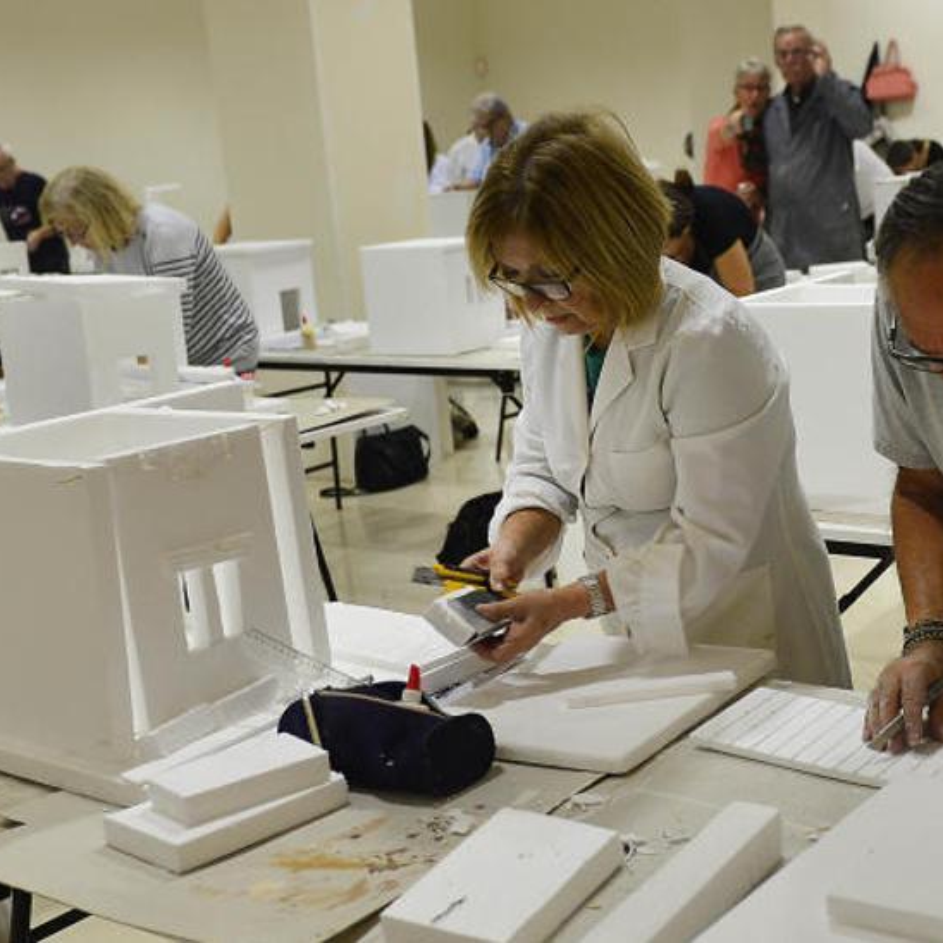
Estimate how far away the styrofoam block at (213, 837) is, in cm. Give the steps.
Opposite edges: (106, 843), (348, 802)
Actual size ~ 23.6 cm
Size in the image = sqrt((348 - 106)**2 + (843 - 802)**2) = 245 px
Focal length ~ 1620 px
Distance = focal length * actual size / size in the image = 1620 * 23.6 / 245 = 156.0 cm
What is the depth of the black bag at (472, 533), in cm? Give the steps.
Opposite edges: (483, 493), (455, 567)
Actual size ~ 17.1 cm
Size in the image = sqrt((483 - 455)**2 + (567 - 493)**2) = 79 px
Distance = focal length * actual size / size in the image = 1620 * 17.1 / 79 = 350.7 cm
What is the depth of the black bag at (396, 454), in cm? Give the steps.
Opposite edges: (353, 459), (430, 459)
Actual size ~ 31.6 cm
Size in the image = 430 - 353 = 77 px
Distance = focal length * actual size / size in the image = 1620 * 31.6 / 77 = 664.8 cm
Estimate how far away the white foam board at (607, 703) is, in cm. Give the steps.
Opposite edges: (442, 701), (772, 662)
Actual size ~ 38.2 cm
Size in the image = sqrt((772 - 442)**2 + (701 - 662)**2) = 332 px
Distance = focal length * actual size / size in the image = 1620 * 38.2 / 332 = 186.4 cm
